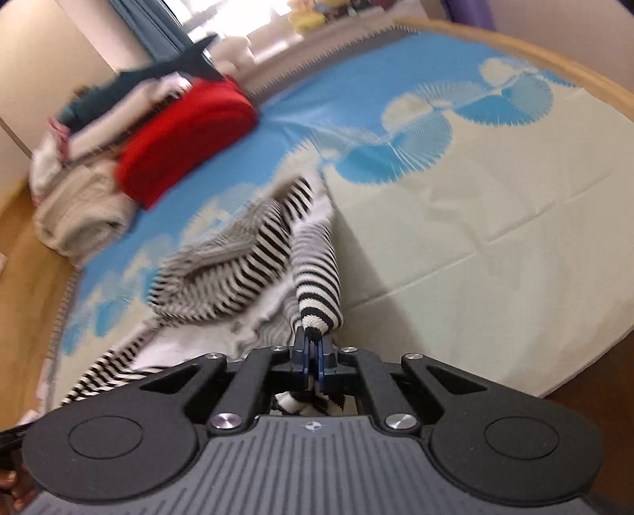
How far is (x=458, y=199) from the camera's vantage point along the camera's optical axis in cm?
40.9

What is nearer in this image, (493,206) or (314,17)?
(493,206)

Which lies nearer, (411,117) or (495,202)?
(495,202)

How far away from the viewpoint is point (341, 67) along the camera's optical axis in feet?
3.25

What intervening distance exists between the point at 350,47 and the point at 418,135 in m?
0.97

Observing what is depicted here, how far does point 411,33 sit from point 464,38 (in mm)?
345

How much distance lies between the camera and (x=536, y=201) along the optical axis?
0.34m

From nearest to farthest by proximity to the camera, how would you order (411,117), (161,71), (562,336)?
(562,336) → (411,117) → (161,71)

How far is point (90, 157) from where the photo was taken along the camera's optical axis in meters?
0.93

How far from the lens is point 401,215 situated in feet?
1.47

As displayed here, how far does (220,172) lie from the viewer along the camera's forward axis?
91.2 centimetres

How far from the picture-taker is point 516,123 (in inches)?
16.84

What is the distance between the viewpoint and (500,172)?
0.39 m

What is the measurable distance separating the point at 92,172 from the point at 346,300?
1.19 m

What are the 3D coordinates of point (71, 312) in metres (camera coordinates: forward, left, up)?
(1.016, 1.128, -0.217)

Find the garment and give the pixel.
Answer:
(245,262)

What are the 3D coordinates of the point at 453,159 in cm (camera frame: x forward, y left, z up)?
(45.9, -24.1, 18.7)

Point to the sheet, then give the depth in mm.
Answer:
(475,206), 386 mm

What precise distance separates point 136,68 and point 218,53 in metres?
0.46

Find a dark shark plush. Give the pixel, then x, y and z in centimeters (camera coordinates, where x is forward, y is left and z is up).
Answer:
[158, 71], at (87.5, 62.5, 77.2)
